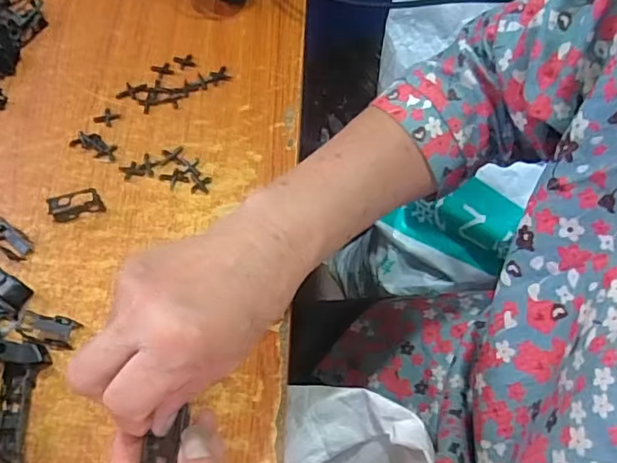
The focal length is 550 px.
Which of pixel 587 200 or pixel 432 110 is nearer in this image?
pixel 587 200

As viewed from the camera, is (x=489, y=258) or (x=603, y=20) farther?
(x=489, y=258)

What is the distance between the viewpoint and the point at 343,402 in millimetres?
420

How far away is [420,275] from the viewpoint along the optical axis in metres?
0.72

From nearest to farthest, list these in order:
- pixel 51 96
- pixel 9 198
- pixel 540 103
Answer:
pixel 540 103
pixel 9 198
pixel 51 96

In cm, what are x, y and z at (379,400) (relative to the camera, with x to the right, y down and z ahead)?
(5.2, 12.6, 40.7)

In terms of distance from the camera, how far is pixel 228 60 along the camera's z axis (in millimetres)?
530

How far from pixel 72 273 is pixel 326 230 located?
22.1 cm

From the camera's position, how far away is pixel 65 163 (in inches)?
18.49

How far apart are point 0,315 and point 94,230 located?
91 mm

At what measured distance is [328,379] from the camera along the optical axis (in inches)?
18.65

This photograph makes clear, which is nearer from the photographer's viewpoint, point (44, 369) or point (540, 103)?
point (540, 103)

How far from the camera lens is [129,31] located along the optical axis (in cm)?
55.2

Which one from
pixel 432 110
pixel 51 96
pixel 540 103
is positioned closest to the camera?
pixel 540 103

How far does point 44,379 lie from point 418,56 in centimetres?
51.4

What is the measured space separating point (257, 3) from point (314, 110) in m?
0.47

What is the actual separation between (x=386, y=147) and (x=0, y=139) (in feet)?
1.15

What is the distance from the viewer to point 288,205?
1.004 feet

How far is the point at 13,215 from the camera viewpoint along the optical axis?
44.4 cm

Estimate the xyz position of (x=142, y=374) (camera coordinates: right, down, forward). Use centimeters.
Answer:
(-7.5, 6.5, 25.0)

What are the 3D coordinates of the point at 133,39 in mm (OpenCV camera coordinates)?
(-170, -187, 546)

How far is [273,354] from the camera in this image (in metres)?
0.38

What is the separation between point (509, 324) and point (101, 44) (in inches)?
17.80
